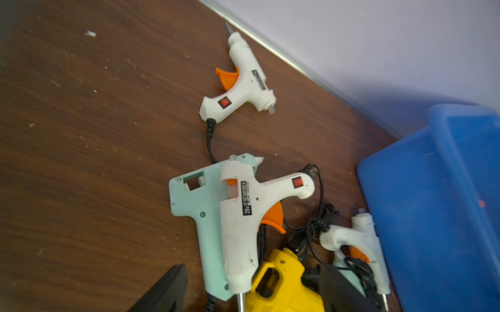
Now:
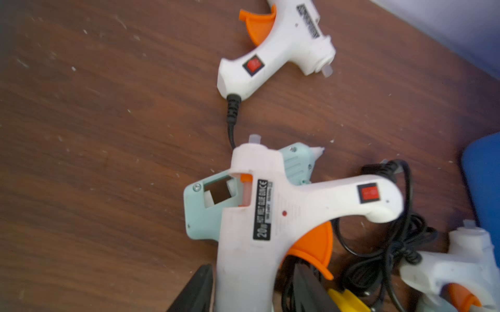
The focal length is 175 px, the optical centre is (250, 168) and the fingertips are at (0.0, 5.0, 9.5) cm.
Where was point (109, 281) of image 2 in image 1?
[113, 243]
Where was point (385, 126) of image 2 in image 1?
[309, 147]
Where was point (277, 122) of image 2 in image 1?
[239, 139]
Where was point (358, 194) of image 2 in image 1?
[293, 183]
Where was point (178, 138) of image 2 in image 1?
[170, 145]
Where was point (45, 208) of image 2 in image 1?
[66, 187]
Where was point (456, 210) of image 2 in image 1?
[355, 203]
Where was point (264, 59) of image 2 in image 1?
[232, 99]
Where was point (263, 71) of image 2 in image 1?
[230, 106]
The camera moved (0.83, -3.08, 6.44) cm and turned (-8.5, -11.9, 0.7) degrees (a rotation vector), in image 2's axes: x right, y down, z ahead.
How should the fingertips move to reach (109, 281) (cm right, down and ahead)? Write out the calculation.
In image 1: (113, 243)
Lens distortion: small
With the camera's turn undone = (113, 243) rotated by (8.5, 11.9, -0.7) degrees = (169, 208)
Disparity in y = 208 − 281 = -73 px
Pixels from centre = 208 − 168 = 40 px
Depth = (focal length × move down − pixels from centre × move ahead) ÷ disparity = (175 × (-3.08) − 40 × 6.44) ÷ (-73) = (-539 − 257.6) ÷ (-73) = -796.6 ÷ (-73) = 10.9 cm
Right of the camera ≈ -8.8 cm
Down from the camera ≈ 6.6 cm
From the fingertips = (right, down, depth) − fingertips = (-8.8, 6.6, 10.9) − (0.0, 5.0, 9.5) = (-8.8, 1.6, 1.4) cm
Is that point where the fingertips would close? no
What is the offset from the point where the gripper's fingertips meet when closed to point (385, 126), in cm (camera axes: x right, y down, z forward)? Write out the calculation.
In image 1: (309, 147)
Lens distortion: small
With the camera's turn undone = (309, 147) rotated by (8.5, 11.9, -0.7) degrees = (356, 115)
Disparity in x = 356 − 385 = -29 px
Pixels from centre = 356 − 250 = 106 px
Depth = (focal length × move right − pixels from centre × move ahead) ÷ disparity = (175 × 0.83 − 106 × 6.44) ÷ (-29) = (145.25 − 682.64) ÷ (-29) = -537.39 ÷ (-29) = 18.5 cm
Right of the camera ≈ 14.2 cm
Down from the camera ≈ -4.2 cm
From the fingertips = (right, down, depth) − fingertips = (14.2, -4.2, 18.5) − (0.0, 5.0, 9.5) = (14.2, -9.2, 9.0) cm
Is that point where the fingertips would close? no
